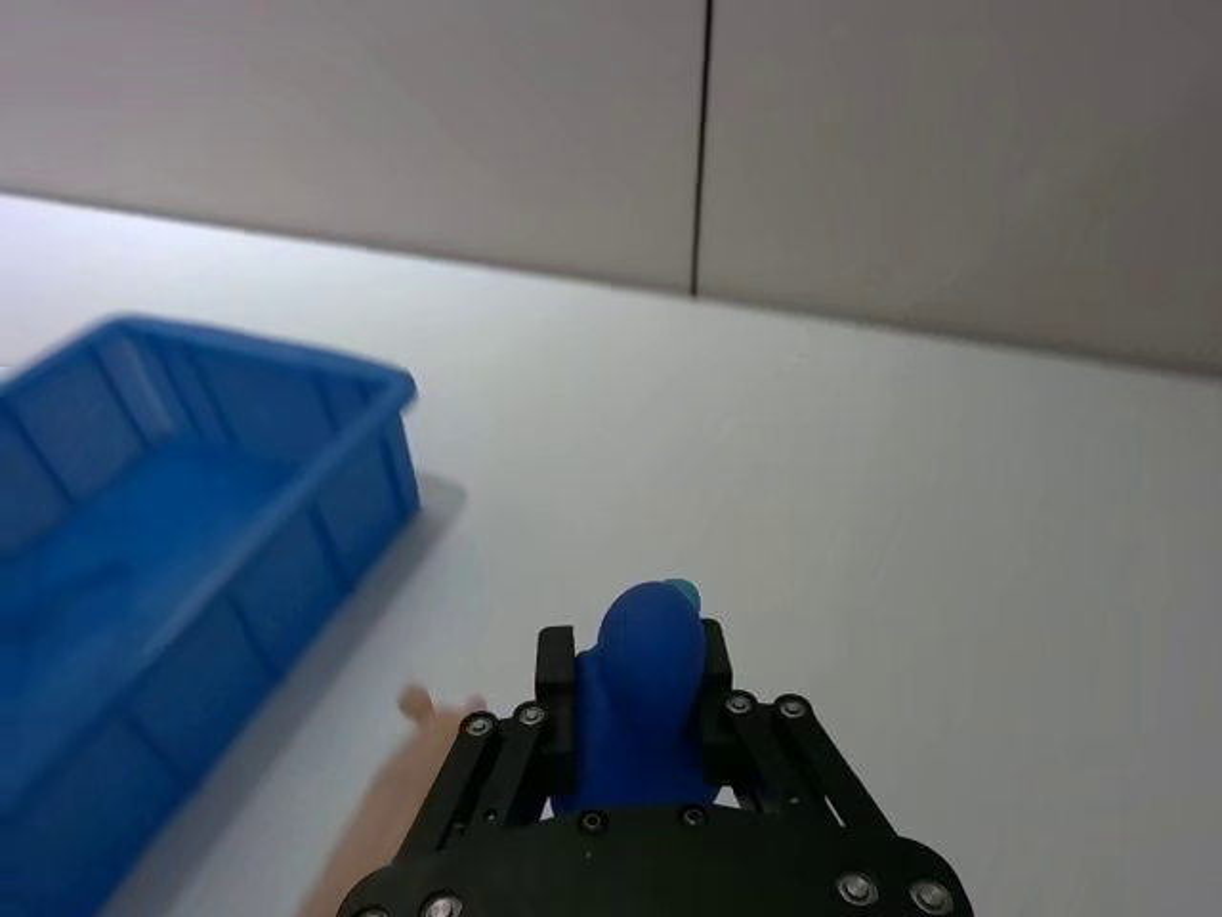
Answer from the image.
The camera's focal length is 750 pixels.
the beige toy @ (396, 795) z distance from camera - 8 inches
